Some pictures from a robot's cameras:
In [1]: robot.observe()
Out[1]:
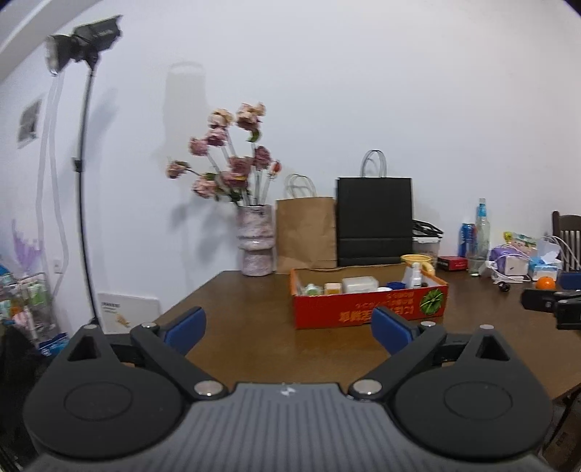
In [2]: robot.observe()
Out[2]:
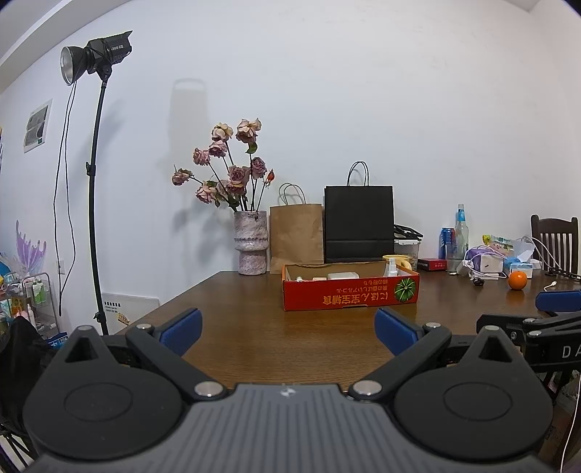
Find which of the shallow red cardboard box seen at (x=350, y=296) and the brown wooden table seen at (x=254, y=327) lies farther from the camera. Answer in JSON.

{"result": "shallow red cardboard box"}

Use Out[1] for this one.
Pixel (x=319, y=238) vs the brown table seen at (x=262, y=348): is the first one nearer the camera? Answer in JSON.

{"result": false}

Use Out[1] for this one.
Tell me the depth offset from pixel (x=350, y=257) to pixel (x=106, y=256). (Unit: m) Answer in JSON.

{"result_m": 0.251}

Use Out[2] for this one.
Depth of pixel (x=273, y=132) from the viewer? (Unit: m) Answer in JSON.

{"result_m": 1.079}

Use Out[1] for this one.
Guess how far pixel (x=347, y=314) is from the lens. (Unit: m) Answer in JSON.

{"result_m": 0.502}

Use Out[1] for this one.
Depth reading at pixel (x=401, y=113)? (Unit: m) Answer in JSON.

{"result_m": 0.896}

